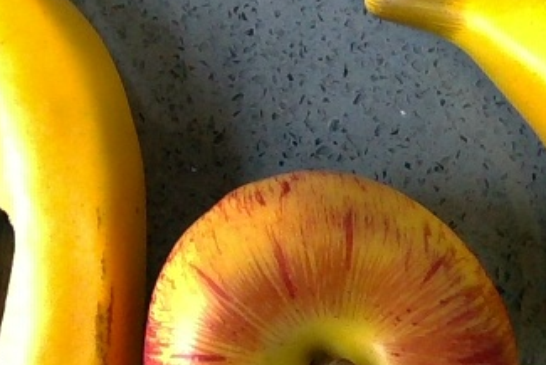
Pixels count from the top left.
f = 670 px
Please say if the red apple is on the left or right of the tool.
The answer is right.
How far is the red apple displaced vertically from the end effector's aim, in the end effector frame?
Looks like 2.6 cm down.
